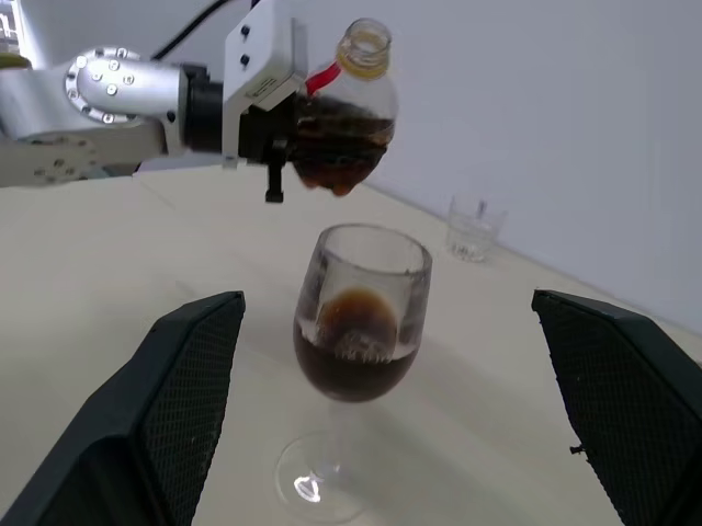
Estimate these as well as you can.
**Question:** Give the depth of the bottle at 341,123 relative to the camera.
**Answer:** Approx. 271 mm

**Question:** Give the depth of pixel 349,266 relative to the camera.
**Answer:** Approx. 196 mm

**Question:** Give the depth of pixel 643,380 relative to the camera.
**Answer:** Approx. 67 mm

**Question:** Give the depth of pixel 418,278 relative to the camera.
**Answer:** Approx. 204 mm

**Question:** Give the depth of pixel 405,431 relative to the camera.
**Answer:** Approx. 339 mm

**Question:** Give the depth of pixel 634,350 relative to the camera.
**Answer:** Approx. 69 mm

